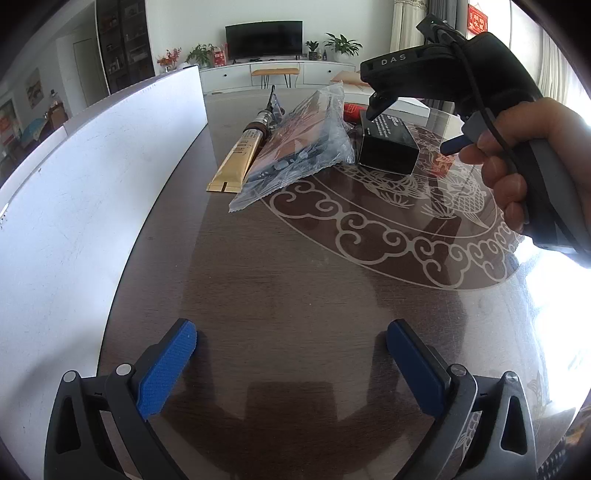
1. Along the viewing direction, how far away is pixel <407, 112>?
1) 360mm
2) 778mm
3) 529mm
1) 360mm
2. Who is nearer to the camera, pixel <431, 204> or pixel <441, 292>?
1) pixel <441, 292>
2) pixel <431, 204>
1) pixel <441, 292>
3. How far away from the viewer does pixel <414, 369> sit?
1) 76mm
2) 785mm
3) 360mm
4) 165mm
1) 76mm
4. Relative to pixel <351, 306>, how far back does pixel <233, 72> sit?
1) 1818mm
2) 448mm
3) 223mm
4) 903mm
1) 1818mm
5. Give me the depth of pixel <366, 199>.
1) 339mm
2) 93mm
3) 177mm
4) 648mm
3) 177mm
